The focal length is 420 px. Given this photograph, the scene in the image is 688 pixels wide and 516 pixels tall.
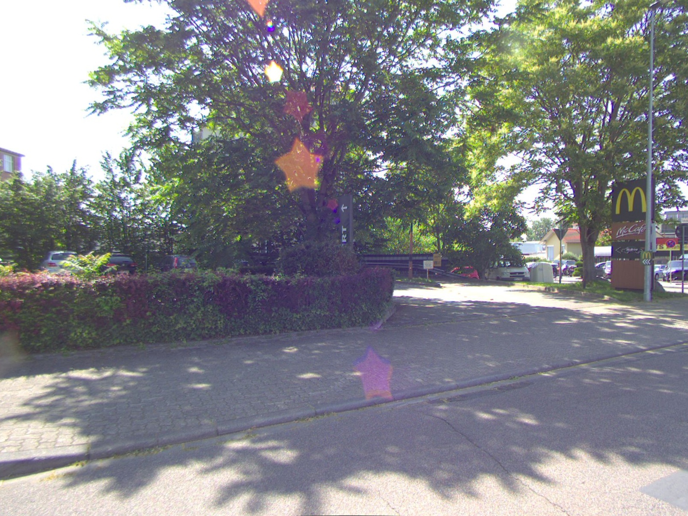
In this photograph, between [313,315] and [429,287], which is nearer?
[313,315]

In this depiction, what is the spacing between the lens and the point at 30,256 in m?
27.9

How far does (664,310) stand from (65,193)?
29.8m

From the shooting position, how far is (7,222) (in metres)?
26.2

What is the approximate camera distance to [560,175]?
58.2ft

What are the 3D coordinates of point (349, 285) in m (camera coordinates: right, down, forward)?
(0.13, 0.55, 8.88)

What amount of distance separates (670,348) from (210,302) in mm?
8401

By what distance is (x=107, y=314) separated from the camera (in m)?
6.37

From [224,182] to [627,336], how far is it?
9914mm

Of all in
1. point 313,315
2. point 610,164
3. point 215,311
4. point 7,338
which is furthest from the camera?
point 610,164

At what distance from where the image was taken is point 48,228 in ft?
85.4

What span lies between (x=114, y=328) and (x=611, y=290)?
53.0 feet

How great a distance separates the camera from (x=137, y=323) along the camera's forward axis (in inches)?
261

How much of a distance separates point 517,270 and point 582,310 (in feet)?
47.9

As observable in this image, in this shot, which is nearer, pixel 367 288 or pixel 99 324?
pixel 99 324

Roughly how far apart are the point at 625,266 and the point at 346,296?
46.0 feet

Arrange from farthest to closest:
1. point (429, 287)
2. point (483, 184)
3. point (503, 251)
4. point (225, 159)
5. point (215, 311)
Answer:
1. point (503, 251)
2. point (483, 184)
3. point (429, 287)
4. point (225, 159)
5. point (215, 311)

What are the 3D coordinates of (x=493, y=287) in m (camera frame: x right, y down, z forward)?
(6.88, 1.31, 19.31)

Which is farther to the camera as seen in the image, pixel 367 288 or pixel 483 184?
pixel 483 184

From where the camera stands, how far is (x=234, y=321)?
7449 mm

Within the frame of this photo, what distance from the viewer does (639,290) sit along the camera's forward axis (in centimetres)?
1566

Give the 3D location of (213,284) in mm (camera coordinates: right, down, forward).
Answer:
(-2190, 427, 7173)

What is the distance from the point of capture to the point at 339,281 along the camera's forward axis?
845 centimetres
